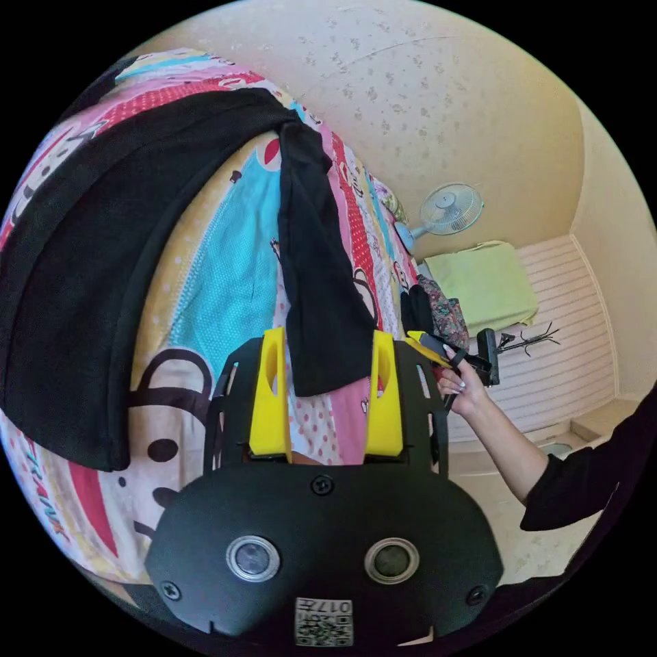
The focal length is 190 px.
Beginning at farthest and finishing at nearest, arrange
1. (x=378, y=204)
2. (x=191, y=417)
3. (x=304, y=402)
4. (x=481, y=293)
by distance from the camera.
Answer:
(x=481, y=293)
(x=378, y=204)
(x=304, y=402)
(x=191, y=417)

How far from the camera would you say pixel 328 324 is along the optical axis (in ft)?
1.402

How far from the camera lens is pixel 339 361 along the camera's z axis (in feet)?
1.410

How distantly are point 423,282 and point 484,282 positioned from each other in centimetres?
226.2

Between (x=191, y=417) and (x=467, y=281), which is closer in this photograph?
(x=191, y=417)

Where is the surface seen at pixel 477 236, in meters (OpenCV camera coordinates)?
(2.274, -1.556, 2.240)

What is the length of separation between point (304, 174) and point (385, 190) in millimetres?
1403

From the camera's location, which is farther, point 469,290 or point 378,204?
point 469,290

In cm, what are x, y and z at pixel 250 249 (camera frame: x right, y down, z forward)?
(-14.4, -15.5, 30.7)

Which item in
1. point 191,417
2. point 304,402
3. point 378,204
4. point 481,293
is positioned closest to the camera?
point 191,417

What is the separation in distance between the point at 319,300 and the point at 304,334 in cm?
9.9

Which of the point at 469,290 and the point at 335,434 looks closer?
the point at 335,434

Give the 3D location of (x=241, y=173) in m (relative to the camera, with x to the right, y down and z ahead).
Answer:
(-0.199, -0.362, 0.308)

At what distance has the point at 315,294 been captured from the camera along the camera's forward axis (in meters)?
0.414

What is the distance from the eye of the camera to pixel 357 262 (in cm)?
68.4

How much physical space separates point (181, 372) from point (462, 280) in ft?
10.818

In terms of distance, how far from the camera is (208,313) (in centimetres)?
23.1

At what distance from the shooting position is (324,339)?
405 mm

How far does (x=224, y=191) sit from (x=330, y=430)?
506 millimetres

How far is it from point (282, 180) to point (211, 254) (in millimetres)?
343

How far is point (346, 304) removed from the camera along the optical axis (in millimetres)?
504

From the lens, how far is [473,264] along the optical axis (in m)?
2.409

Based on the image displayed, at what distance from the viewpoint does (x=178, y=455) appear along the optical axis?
0.489ft
